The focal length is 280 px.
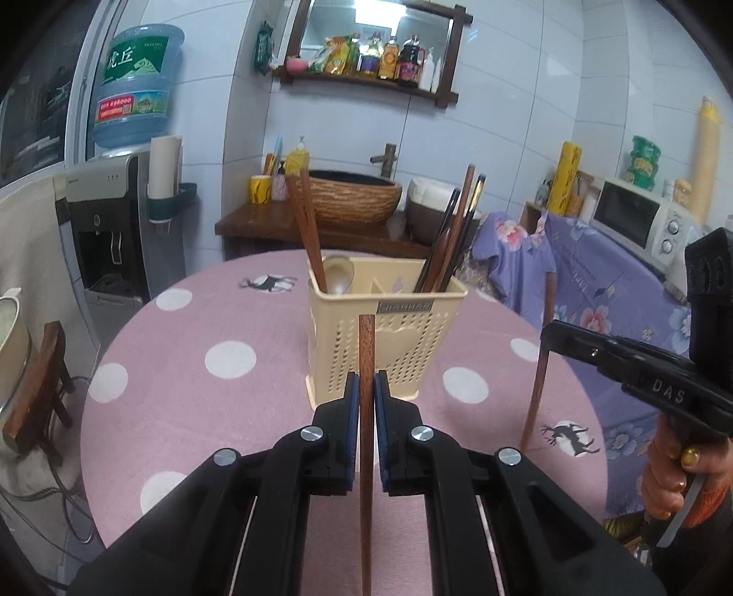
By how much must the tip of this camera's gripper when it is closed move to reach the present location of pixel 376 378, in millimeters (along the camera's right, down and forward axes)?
(4, -5, -15)

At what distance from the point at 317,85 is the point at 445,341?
1127mm

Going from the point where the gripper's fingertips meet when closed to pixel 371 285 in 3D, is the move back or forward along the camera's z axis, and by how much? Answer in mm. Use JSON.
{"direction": "forward", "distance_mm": 162}

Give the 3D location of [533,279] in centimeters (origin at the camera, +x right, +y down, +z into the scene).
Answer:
(57.4, -9.7, 85.0)

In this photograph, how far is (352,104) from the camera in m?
0.948

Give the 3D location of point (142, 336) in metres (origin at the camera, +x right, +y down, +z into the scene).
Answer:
(-0.333, 0.043, 0.318)

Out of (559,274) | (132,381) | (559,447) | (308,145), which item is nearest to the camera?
(132,381)

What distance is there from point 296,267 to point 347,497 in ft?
1.516

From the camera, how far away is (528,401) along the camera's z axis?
35.0 cm

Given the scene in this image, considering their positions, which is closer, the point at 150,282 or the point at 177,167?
the point at 177,167

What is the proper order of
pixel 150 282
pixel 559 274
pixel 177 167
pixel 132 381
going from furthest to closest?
1. pixel 559 274
2. pixel 150 282
3. pixel 177 167
4. pixel 132 381

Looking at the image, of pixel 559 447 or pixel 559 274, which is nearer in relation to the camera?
pixel 559 447

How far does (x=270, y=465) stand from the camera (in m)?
0.064

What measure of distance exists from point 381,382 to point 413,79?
1147mm

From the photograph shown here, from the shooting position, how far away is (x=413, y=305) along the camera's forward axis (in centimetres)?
23.8

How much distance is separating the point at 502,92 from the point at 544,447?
1.379 metres

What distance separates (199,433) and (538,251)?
1.046 m

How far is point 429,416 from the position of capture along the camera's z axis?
0.312 m

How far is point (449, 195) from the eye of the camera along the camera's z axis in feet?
2.384

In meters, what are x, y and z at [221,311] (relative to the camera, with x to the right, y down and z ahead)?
(-0.233, 0.006, 0.409)

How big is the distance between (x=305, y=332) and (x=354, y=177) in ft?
2.734

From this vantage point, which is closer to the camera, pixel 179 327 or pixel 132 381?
pixel 132 381

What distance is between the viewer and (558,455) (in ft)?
0.879

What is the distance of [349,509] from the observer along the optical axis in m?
0.205

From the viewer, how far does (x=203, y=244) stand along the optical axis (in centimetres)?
84.4

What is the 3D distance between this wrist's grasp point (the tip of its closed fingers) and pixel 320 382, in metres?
0.149

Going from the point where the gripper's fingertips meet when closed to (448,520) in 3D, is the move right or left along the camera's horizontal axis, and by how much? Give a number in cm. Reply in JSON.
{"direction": "right", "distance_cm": 1.8}
